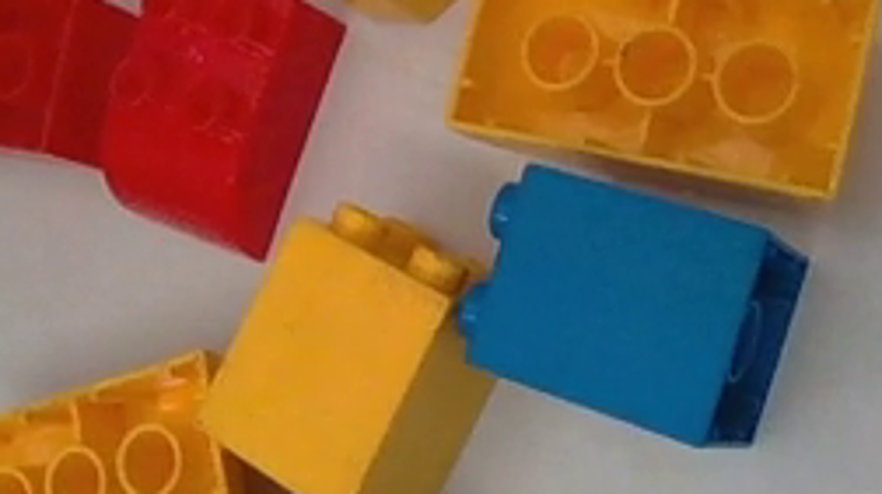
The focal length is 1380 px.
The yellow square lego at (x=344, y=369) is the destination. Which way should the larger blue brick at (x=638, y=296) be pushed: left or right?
left
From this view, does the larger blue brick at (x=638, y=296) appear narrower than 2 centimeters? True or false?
false
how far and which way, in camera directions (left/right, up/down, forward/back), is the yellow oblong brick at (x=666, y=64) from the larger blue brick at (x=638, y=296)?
right: 0.6 centimeters / up: 3.5 centimeters / forward: 1.7 centimeters
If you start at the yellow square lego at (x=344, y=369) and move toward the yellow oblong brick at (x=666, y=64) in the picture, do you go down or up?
up
